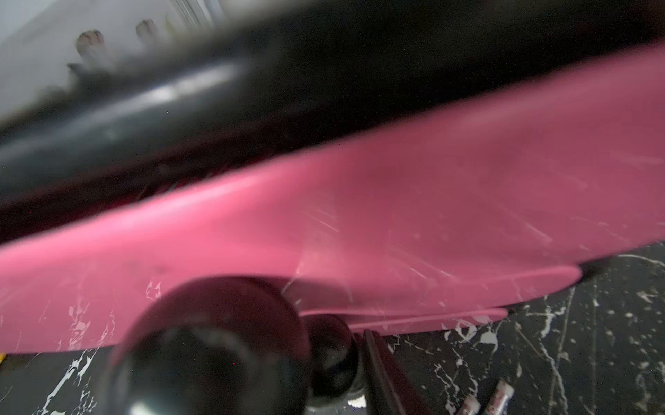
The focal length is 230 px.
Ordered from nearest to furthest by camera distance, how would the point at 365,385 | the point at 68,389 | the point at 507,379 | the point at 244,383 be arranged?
the point at 244,383 → the point at 365,385 → the point at 507,379 → the point at 68,389

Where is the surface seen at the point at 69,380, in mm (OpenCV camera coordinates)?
(-241, 151, 220)

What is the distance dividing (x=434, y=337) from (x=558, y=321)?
0.07 meters

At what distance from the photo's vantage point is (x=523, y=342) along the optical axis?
14.4cm

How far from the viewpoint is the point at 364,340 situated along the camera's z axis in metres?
0.09

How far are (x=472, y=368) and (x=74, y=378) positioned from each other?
34.2 cm

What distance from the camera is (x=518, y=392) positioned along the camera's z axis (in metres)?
0.13

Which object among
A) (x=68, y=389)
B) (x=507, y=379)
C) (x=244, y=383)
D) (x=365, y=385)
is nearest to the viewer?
(x=244, y=383)

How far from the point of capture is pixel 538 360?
13.8 centimetres

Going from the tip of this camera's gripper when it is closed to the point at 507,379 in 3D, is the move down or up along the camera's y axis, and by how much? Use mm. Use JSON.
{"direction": "down", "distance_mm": 43}

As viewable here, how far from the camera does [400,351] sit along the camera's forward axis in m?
0.16

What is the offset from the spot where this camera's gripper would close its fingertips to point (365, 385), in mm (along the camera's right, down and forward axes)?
(14, 6, -14)

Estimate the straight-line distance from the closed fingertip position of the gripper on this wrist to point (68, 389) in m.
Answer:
0.29

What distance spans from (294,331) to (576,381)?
0.18m

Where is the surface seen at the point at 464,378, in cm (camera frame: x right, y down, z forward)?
(8.8, 9.7, 14.3)

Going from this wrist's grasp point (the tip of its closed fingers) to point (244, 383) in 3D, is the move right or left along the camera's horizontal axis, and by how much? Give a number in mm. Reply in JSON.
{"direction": "left", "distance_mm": 16}

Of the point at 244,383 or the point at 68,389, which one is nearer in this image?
the point at 244,383

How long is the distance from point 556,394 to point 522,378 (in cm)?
1.5

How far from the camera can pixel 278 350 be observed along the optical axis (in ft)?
0.17

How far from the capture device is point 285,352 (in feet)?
0.17

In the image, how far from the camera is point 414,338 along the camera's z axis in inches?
6.32

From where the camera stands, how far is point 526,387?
134 millimetres

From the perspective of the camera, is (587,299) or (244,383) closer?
(244,383)

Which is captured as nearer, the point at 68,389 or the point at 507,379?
the point at 507,379

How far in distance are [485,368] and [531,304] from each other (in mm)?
50

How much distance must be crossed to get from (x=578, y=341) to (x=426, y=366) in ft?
0.29

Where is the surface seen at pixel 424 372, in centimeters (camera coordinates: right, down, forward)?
(6.6, 9.8, 15.0)
